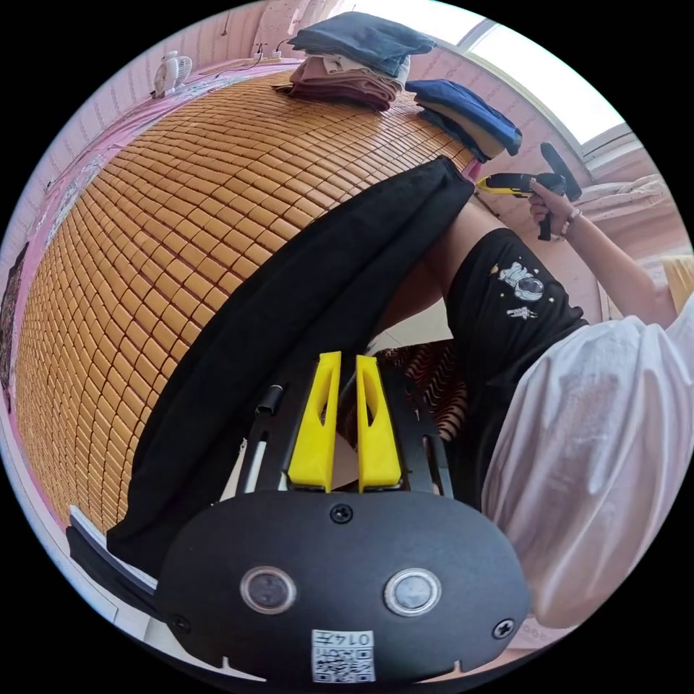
<question>What's the distance from my viewpoint to the spot at (497, 309)?
a. 239mm b. 111mm c. 515mm</question>
<answer>a. 239mm</answer>
<question>nearer the camera? the spot at (472, 329) or the spot at (510, 313)
a. the spot at (510, 313) b. the spot at (472, 329)</question>
<answer>a. the spot at (510, 313)</answer>
<question>What distance separates the spot at (497, 293) from the camera?
a. 77mm b. 428mm c. 137mm d. 242mm</question>
<answer>d. 242mm</answer>
<question>The spot at (497, 309) from the spot at (497, 293), distance?</question>
<answer>24mm.</answer>
<question>How far off is the spot at (478, 296) from whoever took this picture?
a. 1809mm b. 264mm c. 501mm d. 952mm</question>
<answer>b. 264mm</answer>
<question>What's the depth to the spot at (476, 317)?
a. 475mm b. 262mm</question>
<answer>b. 262mm</answer>
<question>what depth is the spot at (485, 339) at
a. 460mm b. 248mm c. 853mm</question>
<answer>b. 248mm</answer>
